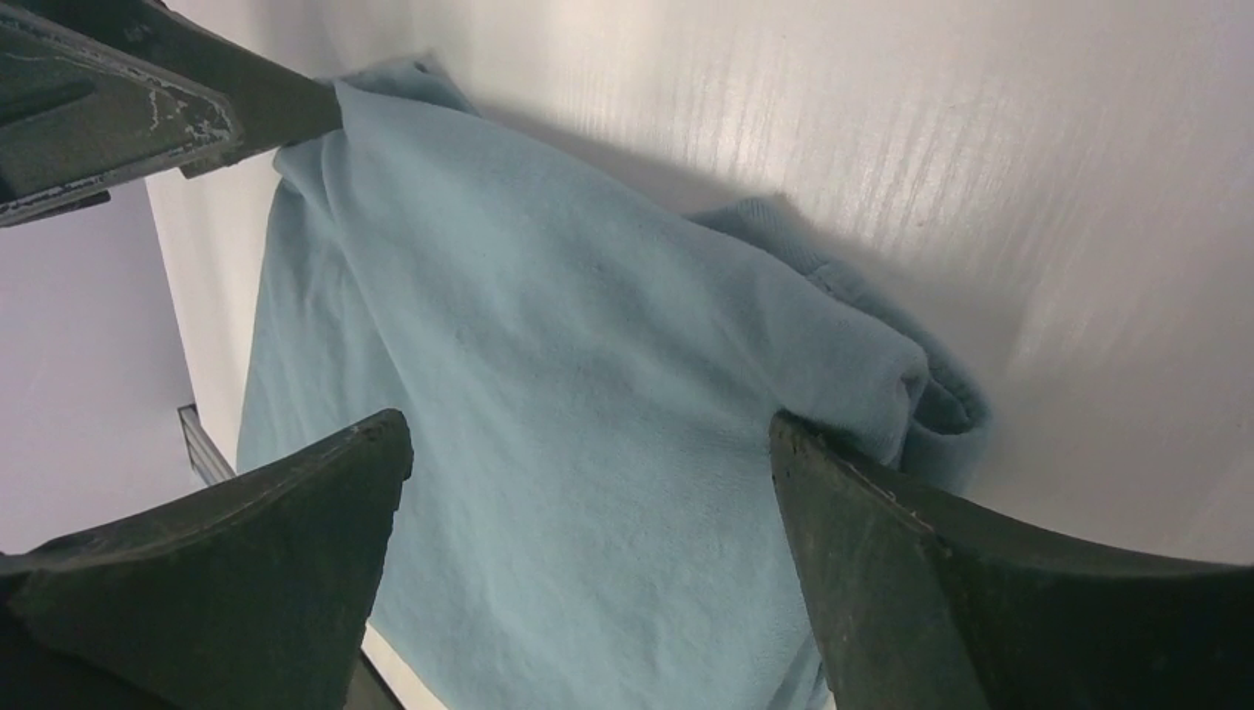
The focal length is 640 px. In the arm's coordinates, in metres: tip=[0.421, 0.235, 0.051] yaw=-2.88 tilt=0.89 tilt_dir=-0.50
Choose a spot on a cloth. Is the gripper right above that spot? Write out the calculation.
Cloth: at (592, 445)
Going straight down, the gripper lands at: (652, 402)
Gap right in the picture ≈ -0.019 m
Gap up in the picture ≈ -0.018 m
Picture right, in the arm's axes = (cos(yaw), sin(yaw)) = (cos(-2.88), sin(-2.88)) = (-0.966, -0.259)
Picture up, in the arm's axes = (-sin(yaw), cos(yaw)) = (0.259, -0.966)
Move = gap right × picture right + gap up × picture up = -0.019 × (-0.966, -0.259) + (-0.018) × (0.259, -0.966) = (0.014, 0.022) m
Goal = tip + move = (0.421, 0.235) + (0.014, 0.022) = (0.435, 0.257) m
Length of the move = √(0.014² + 0.022²) = 0.026 m
Lined up (within 0.02 m)? 0.026 ≥ 0.02, so no
